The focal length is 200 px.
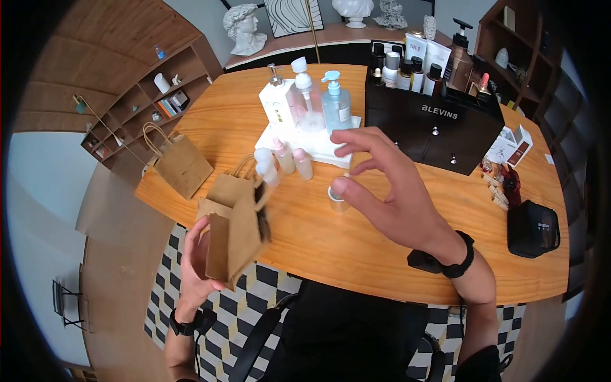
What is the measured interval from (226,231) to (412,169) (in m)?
0.280

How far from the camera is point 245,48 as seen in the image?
156.4 cm

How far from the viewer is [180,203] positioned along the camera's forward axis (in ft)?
1.624

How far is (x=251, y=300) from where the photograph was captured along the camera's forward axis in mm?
1028

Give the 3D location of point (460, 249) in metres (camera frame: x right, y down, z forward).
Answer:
(0.190, 0.071, 0.169)

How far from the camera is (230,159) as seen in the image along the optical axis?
513 mm

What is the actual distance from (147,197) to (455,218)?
91.7 cm

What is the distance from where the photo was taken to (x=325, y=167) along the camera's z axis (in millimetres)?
444

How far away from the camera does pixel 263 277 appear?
3.503 ft

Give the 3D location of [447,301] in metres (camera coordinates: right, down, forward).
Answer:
(0.281, 0.217, 0.255)

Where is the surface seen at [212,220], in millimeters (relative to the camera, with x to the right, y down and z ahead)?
(-150, 49, 294)

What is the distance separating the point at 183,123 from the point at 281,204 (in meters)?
0.672

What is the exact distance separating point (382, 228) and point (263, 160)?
1.005 ft

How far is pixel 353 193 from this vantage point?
0.567 ft

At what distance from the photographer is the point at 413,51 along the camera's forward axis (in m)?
0.254

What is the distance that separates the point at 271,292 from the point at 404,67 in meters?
1.167

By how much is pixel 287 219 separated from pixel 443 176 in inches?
15.38

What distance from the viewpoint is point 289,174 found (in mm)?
466
